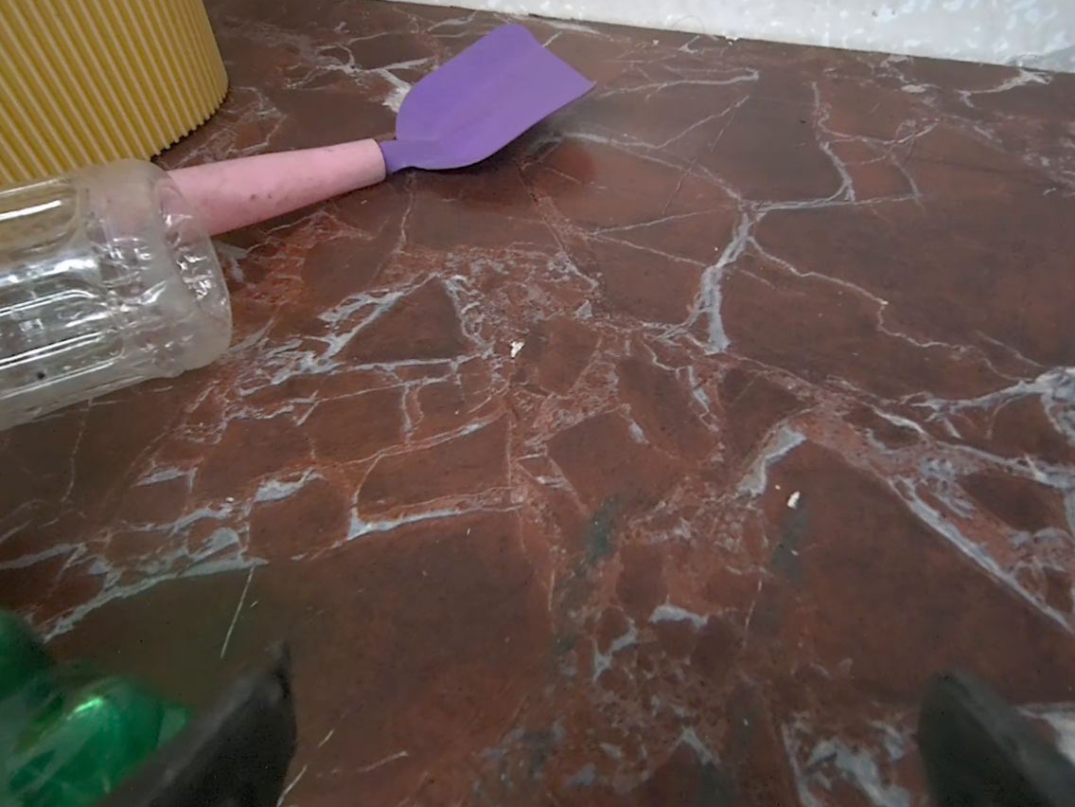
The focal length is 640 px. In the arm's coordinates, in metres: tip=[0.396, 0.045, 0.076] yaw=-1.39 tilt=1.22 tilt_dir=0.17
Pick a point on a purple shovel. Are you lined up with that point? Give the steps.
Purple shovel: pixel (489, 99)
Going straight down, the gripper lands at: (586, 796)
Error right in the picture ≈ -0.045 m
Error up in the picture ≈ 0.240 m
Picture right, in the arm's axes = (cos(yaw), sin(yaw)) = (cos(-1.39), sin(-1.39)) = (0.180, -0.984)
Picture up, in the arm's axes = (-sin(yaw), cos(yaw)) = (0.984, 0.180)
Move = error right × picture right + error up × picture up = -0.045 × (0.180, -0.984) + 0.240 × (0.984, 0.180) = (0.228, 0.087) m
Goal = tip + move = (0.396, 0.045) + (0.228, 0.087) = (0.624, 0.132) m
Distance to move = √(0.228² + 0.087²) = 0.244 m
Lined up (within 0.02 m)? 0.244 ≥ 0.02, so no
